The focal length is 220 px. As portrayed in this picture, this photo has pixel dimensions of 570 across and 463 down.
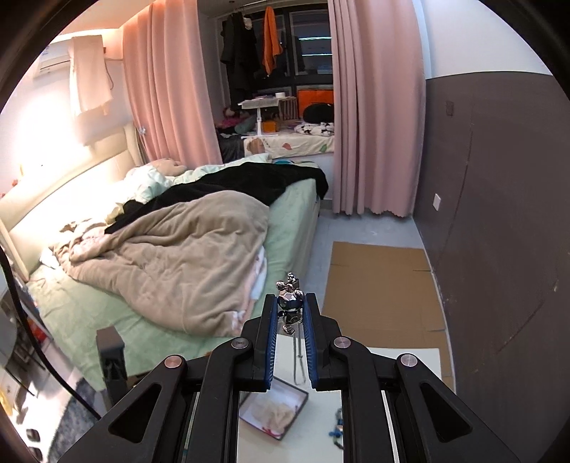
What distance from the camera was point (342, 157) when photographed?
4.860ft

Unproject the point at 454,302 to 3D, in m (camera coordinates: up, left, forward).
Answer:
(-0.291, -0.845, 0.857)

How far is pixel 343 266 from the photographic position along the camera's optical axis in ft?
4.401

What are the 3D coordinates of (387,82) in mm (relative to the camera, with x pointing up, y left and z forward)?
(1098, -670, 1073)

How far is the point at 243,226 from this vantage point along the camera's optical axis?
77.4 cm

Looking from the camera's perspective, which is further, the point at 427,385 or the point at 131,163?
the point at 131,163

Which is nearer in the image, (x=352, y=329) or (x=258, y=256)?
(x=258, y=256)

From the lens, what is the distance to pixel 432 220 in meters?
1.251

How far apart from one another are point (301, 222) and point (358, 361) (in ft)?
3.070

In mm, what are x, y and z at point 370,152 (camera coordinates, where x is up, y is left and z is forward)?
(676, -602, 1422)

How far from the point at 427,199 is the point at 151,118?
255.1 cm

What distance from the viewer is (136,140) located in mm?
1743

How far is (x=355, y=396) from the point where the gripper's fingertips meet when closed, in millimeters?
81

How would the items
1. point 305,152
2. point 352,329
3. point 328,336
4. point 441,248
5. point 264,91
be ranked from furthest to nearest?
point 264,91, point 305,152, point 441,248, point 352,329, point 328,336

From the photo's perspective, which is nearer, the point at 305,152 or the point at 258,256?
the point at 258,256

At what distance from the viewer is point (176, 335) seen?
1.717 ft

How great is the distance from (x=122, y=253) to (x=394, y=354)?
1045 millimetres

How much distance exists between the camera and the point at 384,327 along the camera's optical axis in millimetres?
962

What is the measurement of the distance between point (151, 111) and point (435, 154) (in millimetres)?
2458

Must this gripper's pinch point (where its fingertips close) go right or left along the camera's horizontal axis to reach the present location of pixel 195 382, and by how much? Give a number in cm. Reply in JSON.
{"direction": "left", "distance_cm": 3.3}

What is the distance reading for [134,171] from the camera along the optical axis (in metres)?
1.605

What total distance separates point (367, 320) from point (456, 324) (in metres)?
0.479

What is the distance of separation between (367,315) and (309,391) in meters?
0.734

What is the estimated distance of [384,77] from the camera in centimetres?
104.3

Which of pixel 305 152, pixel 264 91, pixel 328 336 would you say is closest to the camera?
pixel 328 336

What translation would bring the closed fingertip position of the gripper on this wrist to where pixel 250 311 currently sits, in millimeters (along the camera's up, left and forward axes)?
(-149, 106, 463)

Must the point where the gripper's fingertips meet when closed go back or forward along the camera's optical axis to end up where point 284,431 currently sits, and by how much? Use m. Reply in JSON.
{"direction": "forward", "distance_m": 0.184}
